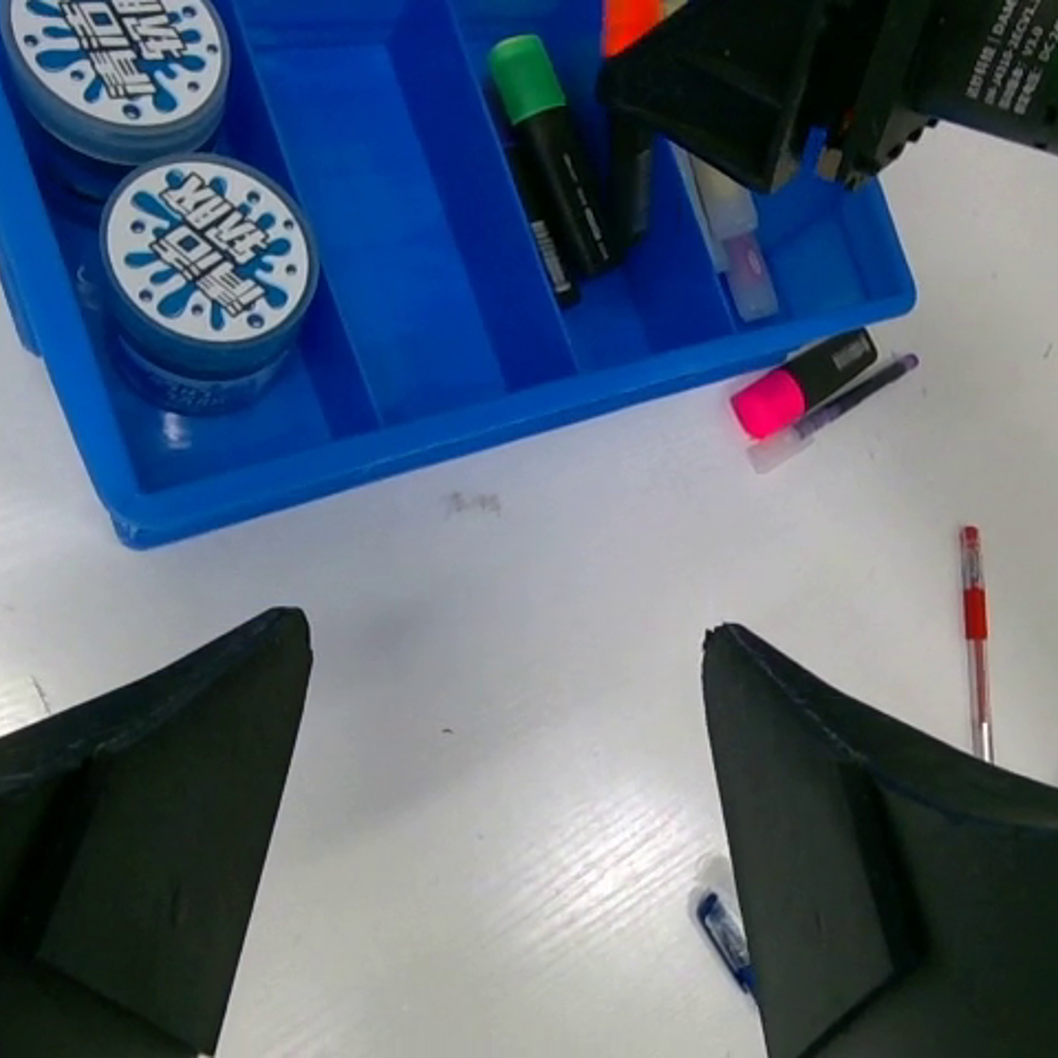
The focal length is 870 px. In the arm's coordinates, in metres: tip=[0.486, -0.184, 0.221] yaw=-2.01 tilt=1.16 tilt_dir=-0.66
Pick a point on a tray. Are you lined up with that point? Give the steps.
Tray: at (494, 422)
Where the gripper would land if lowered vertically: (284, 684)
Gap right in the image ≈ 0.045 m
Gap up in the image ≈ 0.082 m
Image right, in the arm's axes = (cos(yaw), sin(yaw)) = (cos(-2.01), sin(-2.01)) = (-0.425, -0.905)
Image up, in the arm's axes = (-sin(yaw), cos(yaw)) = (0.905, -0.425)
Move = gap right × image right + gap up × image up = 0.045 × (-0.425, -0.905) + 0.082 × (0.905, -0.425) = (0.055, -0.076) m
New position = tip + move = (0.486, -0.184) + (0.055, -0.076) = (0.541, -0.260) m
Length of the move = √(0.055² + (-0.076)²) = 0.094 m
Lined up (within 0.02 m)? 0.094 ≥ 0.02, so no
